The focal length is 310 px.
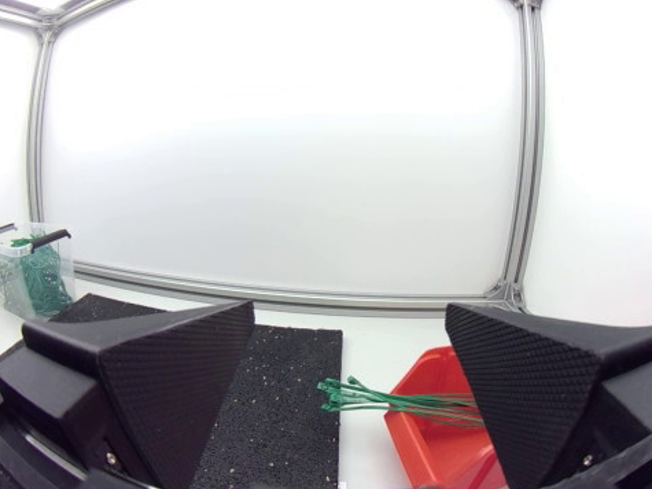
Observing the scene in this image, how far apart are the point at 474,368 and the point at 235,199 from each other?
616mm

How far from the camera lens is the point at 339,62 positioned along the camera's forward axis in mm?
539

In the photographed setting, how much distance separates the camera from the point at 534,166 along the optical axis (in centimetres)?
52.1

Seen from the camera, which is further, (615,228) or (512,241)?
(512,241)

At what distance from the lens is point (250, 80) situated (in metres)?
0.562

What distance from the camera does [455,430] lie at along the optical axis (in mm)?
316

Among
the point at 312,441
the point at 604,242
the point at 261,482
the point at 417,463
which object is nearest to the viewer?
the point at 417,463

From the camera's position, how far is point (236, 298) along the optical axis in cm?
65.1

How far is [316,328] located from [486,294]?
38.6cm

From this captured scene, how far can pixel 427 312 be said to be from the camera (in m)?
0.628

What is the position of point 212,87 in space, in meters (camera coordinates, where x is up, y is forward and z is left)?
(0.326, 0.569, 0.248)

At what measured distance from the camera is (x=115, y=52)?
21.66 inches

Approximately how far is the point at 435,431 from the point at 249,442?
22.2cm

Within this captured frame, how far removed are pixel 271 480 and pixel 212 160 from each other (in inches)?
22.94

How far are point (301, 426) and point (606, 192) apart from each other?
54.1cm

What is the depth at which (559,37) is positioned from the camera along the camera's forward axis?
0.372 metres

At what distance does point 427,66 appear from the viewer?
526 millimetres

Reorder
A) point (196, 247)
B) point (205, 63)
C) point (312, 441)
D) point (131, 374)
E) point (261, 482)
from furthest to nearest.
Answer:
point (196, 247) > point (205, 63) > point (312, 441) > point (261, 482) > point (131, 374)

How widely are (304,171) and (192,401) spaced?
57.2cm

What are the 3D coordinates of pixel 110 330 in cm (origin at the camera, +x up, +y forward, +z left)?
(-1.8, 5.1, 4.5)

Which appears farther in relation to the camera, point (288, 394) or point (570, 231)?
point (570, 231)

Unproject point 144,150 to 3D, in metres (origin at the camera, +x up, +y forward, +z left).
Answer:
(0.211, 0.619, 0.429)

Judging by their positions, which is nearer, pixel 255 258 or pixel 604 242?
pixel 604 242
